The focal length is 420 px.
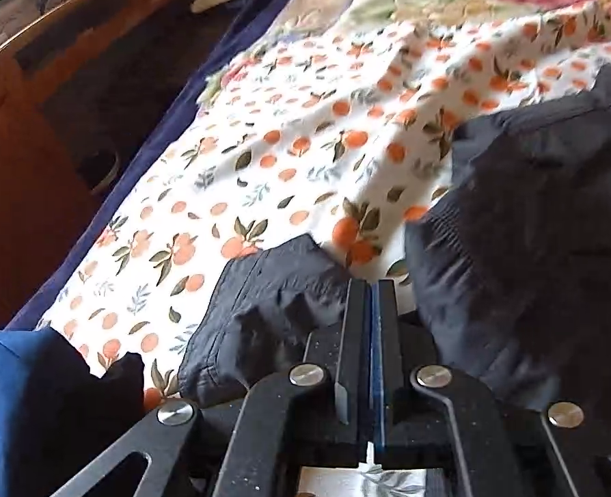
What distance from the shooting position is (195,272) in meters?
0.377

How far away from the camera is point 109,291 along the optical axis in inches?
15.58

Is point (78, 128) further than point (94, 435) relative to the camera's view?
Yes

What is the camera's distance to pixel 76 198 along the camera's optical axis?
916 mm

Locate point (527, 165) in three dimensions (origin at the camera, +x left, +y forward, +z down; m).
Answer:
(-0.173, 0.293, -0.063)

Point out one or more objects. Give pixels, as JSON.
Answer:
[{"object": "sleeve cuff", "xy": [274, 312]}]

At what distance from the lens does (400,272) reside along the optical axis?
300 mm

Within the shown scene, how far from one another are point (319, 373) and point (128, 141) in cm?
118.4

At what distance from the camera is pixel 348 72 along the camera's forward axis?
551 mm

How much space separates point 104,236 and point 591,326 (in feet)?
1.580

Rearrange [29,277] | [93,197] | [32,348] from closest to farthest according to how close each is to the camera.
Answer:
[32,348]
[29,277]
[93,197]

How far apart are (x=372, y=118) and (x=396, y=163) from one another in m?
0.107

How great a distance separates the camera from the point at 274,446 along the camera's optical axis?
0.207ft

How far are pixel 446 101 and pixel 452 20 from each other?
30.6 centimetres

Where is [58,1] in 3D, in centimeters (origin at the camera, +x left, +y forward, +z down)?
(83.1, 100.7, -72.9)

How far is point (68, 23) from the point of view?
34.50 inches

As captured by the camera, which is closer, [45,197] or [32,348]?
[32,348]

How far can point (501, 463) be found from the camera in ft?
0.179
